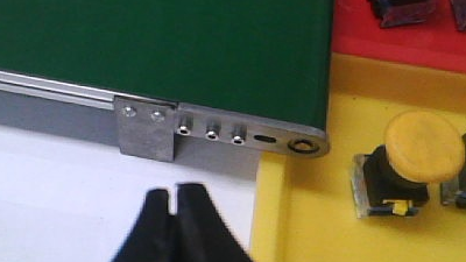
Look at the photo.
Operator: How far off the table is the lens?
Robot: The camera is at 331 mm.
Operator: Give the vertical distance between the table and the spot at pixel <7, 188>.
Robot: It's 0 mm up.
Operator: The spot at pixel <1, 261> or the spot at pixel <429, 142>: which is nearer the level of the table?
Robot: It's the spot at pixel <1, 261>.
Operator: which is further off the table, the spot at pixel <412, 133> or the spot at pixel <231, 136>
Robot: It's the spot at pixel <412, 133>.
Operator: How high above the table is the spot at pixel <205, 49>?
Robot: It's 70 mm up.
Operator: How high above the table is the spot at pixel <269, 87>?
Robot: It's 71 mm up.
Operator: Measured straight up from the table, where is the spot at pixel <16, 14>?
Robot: It's 70 mm up.
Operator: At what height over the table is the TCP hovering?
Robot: The drop is 215 mm.
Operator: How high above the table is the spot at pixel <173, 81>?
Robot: Its height is 70 mm.
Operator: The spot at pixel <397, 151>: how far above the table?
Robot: It's 79 mm up.
